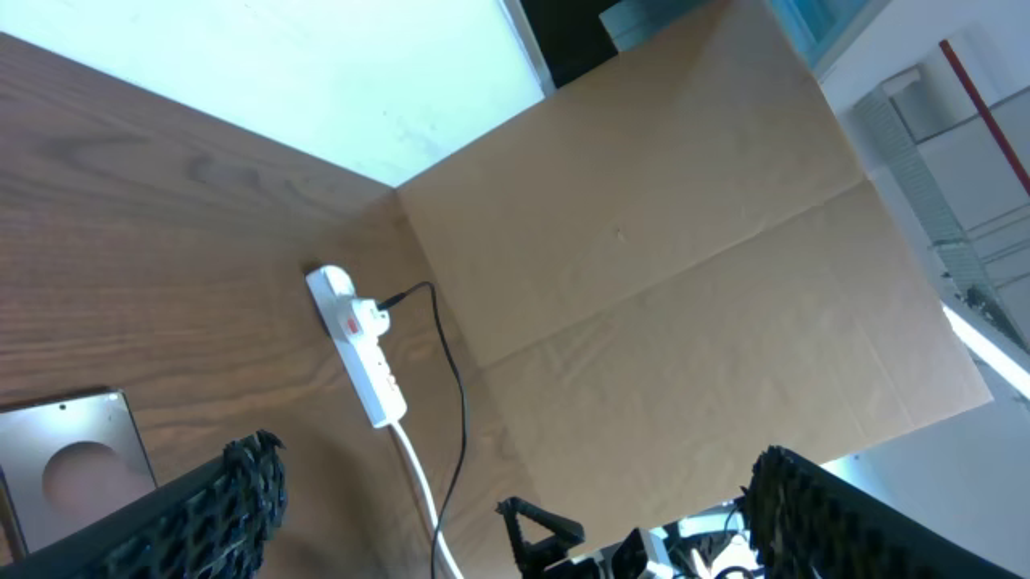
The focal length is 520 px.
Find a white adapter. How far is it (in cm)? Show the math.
Pixel: (356, 320)
Edges: (331, 266), (402, 416)
Apparent size = √((402 - 331)² + (416 - 266)²) = 166 px
Physical size ≈ 20.4 cm
Depth = focal length × physical size / apparent size = 520 × 20.4 / 166 = 63.9 cm
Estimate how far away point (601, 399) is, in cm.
98.8
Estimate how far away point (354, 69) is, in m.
0.67
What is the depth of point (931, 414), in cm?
84.8
